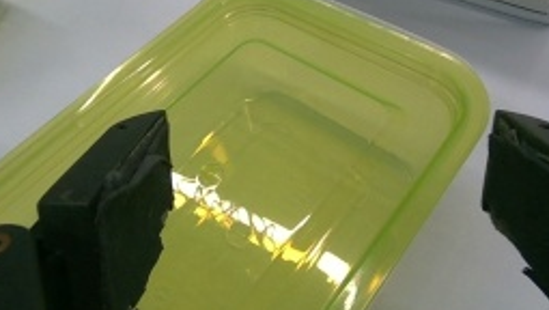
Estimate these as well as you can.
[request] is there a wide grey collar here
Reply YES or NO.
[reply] NO.
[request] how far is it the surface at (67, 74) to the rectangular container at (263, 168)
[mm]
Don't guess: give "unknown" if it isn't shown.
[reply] 120 millimeters.
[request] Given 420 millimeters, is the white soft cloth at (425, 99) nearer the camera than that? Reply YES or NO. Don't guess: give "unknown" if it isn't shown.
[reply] unknown
